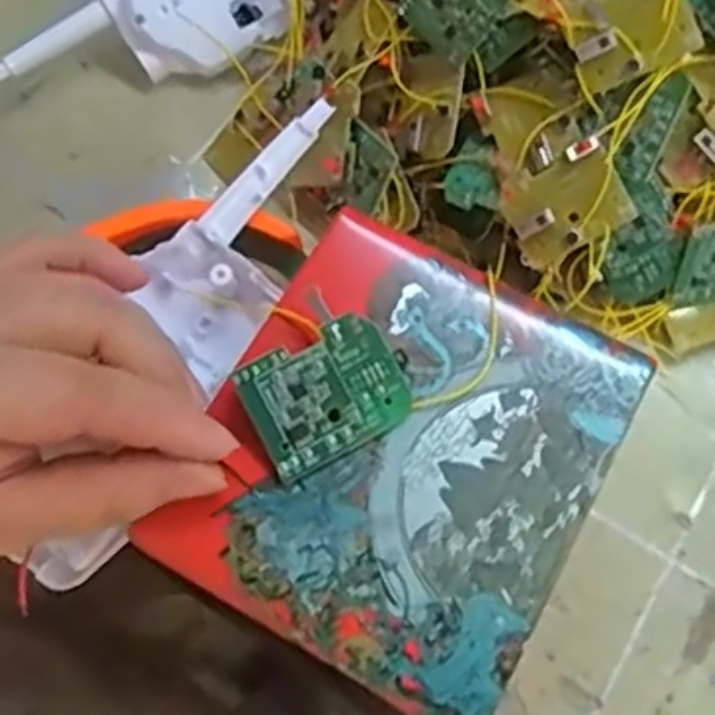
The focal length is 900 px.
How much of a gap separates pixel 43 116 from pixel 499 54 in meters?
0.20

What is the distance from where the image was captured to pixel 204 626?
0.47 metres

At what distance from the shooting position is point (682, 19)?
0.30 metres

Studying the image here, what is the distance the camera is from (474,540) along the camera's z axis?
0.800ft

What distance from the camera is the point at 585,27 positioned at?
0.31 meters

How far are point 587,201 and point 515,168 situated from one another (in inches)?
1.14

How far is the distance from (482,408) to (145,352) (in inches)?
3.69

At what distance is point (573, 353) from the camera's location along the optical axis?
26.2 cm

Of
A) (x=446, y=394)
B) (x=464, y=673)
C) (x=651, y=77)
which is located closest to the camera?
(x=464, y=673)

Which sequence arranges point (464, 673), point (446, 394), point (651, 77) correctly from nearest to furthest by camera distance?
point (464, 673)
point (446, 394)
point (651, 77)

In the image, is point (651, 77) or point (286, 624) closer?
point (286, 624)

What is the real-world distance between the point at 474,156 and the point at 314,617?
0.19 m

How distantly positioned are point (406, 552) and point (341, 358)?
55 millimetres

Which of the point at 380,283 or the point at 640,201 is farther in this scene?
the point at 640,201

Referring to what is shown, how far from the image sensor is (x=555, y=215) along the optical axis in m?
0.32

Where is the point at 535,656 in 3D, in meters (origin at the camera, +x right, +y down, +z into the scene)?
(0.063, 0.104, 0.321)

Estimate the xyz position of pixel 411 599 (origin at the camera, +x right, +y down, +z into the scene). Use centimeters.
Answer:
(1.5, 6.3, 23.9)

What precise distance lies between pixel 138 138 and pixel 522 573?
10.14 inches

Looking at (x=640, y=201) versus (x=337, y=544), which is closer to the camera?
(x=337, y=544)

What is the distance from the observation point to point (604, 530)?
0.34 meters

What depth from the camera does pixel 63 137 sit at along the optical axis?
394mm

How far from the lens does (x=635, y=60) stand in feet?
1.02

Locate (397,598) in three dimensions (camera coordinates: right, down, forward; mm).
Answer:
(11, 62, 240)
